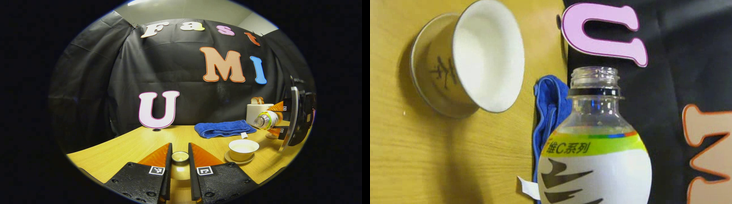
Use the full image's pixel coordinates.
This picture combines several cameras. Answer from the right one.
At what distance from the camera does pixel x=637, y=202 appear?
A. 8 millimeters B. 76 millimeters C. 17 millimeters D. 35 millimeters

B. 76 millimeters

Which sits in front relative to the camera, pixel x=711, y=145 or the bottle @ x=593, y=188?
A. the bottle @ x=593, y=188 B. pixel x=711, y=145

A. the bottle @ x=593, y=188

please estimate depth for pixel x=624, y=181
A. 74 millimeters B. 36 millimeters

A. 74 millimeters

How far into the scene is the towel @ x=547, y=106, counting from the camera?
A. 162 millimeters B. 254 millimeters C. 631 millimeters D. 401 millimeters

D. 401 millimeters

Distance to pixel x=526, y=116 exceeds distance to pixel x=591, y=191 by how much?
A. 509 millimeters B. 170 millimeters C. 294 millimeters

C. 294 millimeters

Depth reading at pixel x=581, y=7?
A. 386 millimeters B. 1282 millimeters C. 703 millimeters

C. 703 millimeters

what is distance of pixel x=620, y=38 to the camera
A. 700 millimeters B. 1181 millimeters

A. 700 millimeters

